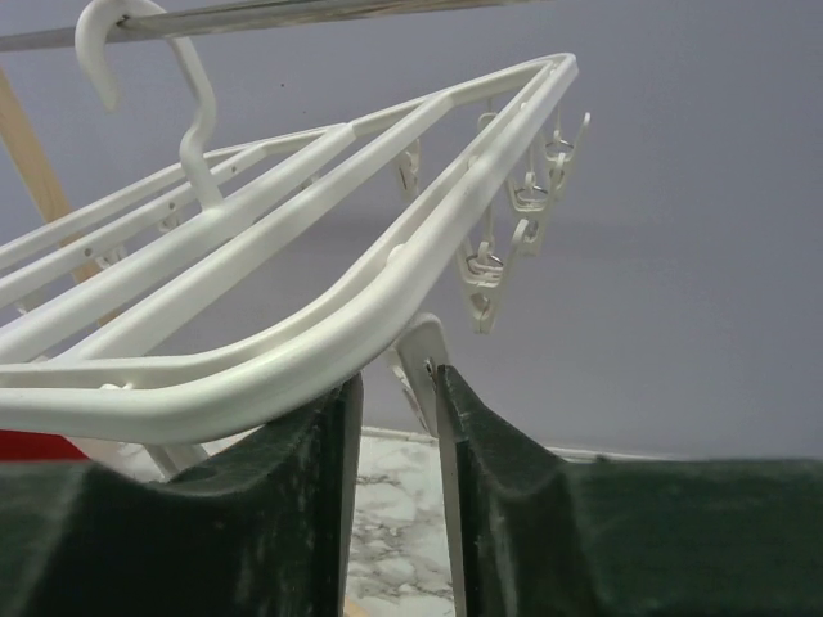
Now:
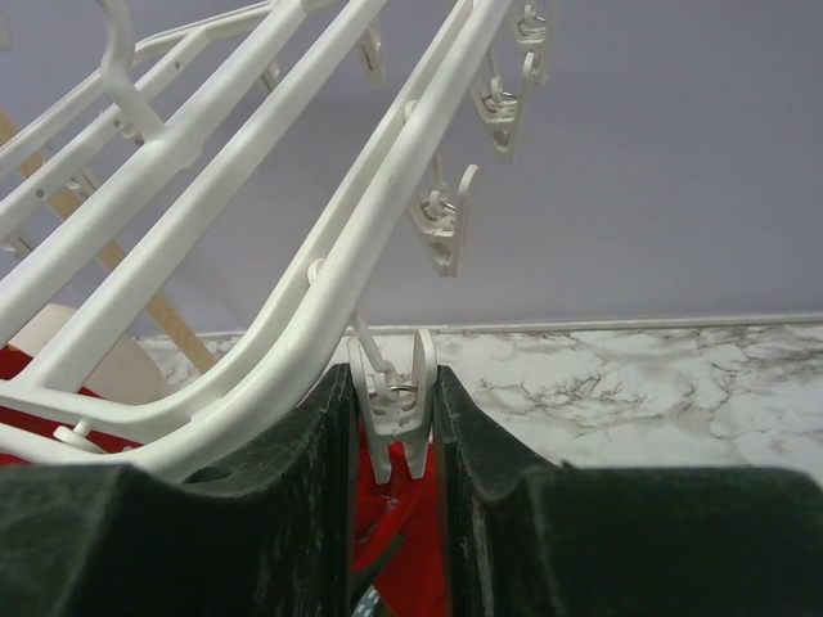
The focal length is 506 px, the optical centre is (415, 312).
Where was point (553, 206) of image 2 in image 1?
[532, 330]
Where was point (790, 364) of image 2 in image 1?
hidden
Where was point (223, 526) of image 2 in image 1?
on the gripper
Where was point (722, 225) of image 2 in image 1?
[683, 370]
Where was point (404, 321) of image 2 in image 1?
[375, 424]
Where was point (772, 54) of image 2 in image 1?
[726, 229]
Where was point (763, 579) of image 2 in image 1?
on the gripper
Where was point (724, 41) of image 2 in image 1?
[688, 212]
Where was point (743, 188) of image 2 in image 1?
[703, 338]
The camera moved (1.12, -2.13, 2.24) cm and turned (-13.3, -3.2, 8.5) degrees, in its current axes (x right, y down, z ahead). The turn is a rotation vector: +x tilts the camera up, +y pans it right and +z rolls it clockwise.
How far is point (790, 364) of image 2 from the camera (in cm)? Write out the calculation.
Same point in image 1: hidden, so can't triangulate
Depth ≈ 56.8 cm
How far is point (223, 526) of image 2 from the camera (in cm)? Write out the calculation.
Same point in image 1: it moves with the camera, so can't triangulate
Depth ≈ 4.7 cm
